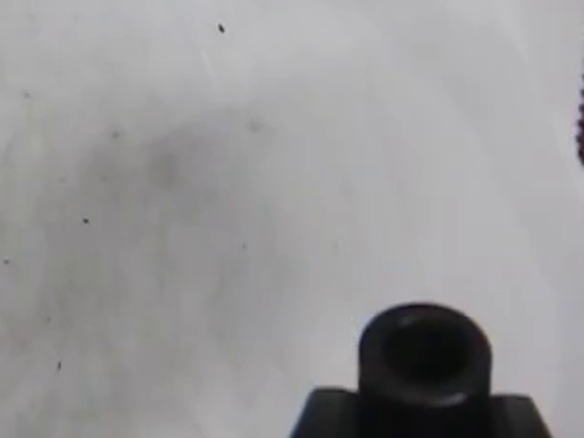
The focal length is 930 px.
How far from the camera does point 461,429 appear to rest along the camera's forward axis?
10.0 centimetres

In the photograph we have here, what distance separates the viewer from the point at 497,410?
109mm

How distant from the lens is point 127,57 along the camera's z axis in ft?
1.253

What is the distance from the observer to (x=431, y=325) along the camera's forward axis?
4.37 inches

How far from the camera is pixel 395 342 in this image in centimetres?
10.9

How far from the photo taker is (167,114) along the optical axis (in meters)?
0.386

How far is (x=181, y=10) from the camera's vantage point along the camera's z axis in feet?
1.333

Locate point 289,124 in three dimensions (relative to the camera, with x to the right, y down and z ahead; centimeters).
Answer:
(-0.1, -4.3, 42.9)

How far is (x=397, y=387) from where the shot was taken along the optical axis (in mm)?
101

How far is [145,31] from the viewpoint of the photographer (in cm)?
39.0
